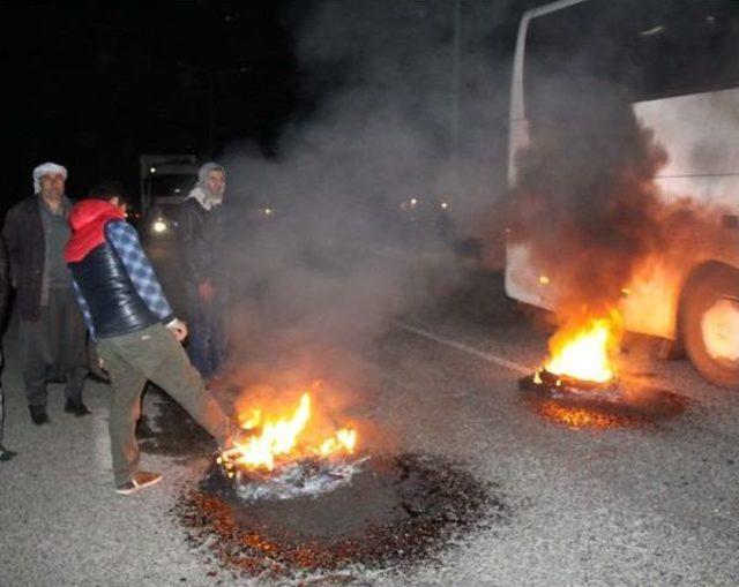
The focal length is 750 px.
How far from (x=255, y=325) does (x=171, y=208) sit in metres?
11.0

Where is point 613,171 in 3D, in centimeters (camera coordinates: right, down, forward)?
(230, -115, 709)

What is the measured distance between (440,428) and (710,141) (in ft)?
10.7

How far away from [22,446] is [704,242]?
217 inches

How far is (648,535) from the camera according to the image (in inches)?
142

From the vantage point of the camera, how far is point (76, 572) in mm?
3369

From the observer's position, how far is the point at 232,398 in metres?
6.17

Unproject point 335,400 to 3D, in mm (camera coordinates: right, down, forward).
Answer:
(-274, 863, 6039)

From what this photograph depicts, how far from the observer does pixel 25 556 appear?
3.53 meters

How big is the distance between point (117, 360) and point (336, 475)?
1.37m

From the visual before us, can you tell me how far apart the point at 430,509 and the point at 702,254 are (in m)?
3.78

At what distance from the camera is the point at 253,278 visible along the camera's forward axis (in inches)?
537

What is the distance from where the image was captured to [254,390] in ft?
20.9

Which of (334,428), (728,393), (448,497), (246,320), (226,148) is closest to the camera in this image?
(448,497)

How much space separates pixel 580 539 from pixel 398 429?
192 centimetres

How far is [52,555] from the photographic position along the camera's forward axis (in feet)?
11.6

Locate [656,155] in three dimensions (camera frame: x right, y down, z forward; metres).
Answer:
(2.55, -1.23, 6.67)

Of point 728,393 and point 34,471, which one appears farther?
point 728,393

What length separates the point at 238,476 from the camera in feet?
13.6

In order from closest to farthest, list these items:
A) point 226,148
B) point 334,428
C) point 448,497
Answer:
point 448,497
point 334,428
point 226,148

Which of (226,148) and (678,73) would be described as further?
(226,148)

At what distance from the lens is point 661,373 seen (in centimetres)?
673

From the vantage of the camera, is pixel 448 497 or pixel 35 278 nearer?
pixel 448 497
